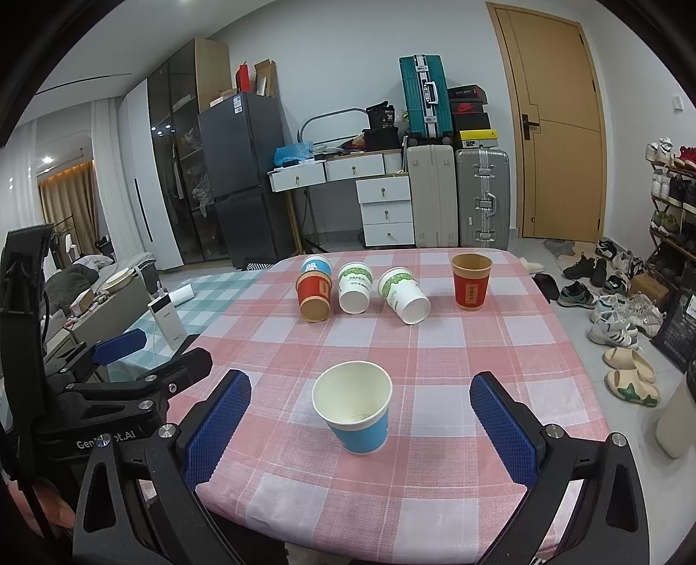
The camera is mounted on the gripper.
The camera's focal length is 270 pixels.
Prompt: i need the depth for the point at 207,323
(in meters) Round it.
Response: approximately 0.7 m

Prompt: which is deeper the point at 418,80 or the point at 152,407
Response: the point at 418,80

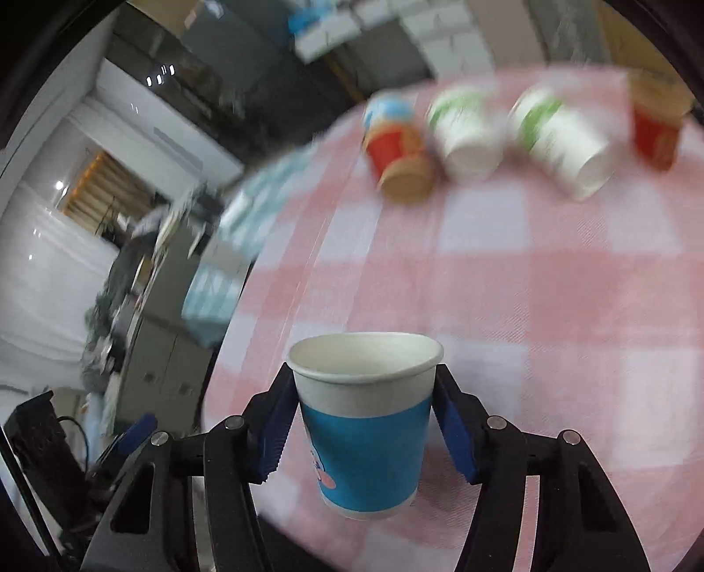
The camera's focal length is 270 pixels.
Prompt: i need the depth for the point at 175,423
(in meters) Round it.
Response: approximately 0.9 m

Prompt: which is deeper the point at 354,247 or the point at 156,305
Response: the point at 156,305

